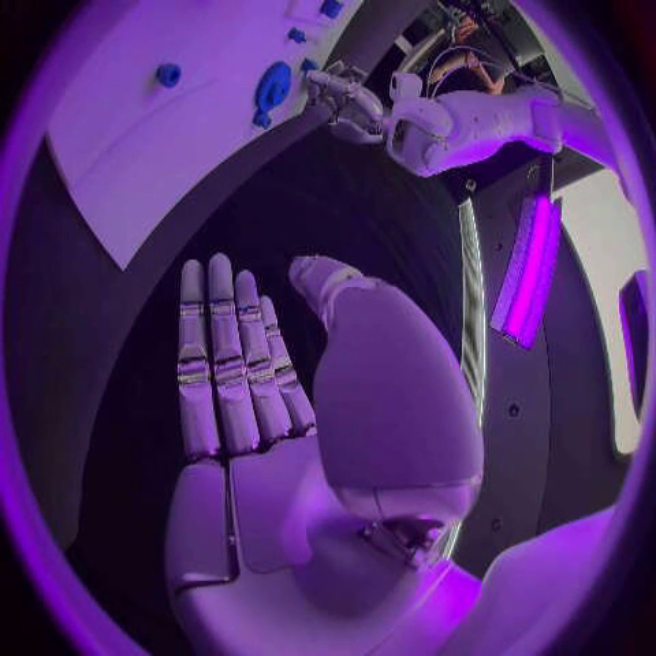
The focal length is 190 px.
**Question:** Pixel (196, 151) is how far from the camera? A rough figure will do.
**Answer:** 14 centimeters.

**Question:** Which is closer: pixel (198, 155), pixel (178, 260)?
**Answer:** Pixel (198, 155).

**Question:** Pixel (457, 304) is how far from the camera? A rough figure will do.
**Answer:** 143 centimeters.

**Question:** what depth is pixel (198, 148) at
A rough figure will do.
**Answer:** 14 centimeters.

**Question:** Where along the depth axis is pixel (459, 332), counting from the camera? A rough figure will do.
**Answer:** 140 centimeters.

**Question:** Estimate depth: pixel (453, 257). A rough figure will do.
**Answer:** 152 centimeters.

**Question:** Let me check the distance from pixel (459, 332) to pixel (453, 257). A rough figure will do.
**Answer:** 61 centimeters.

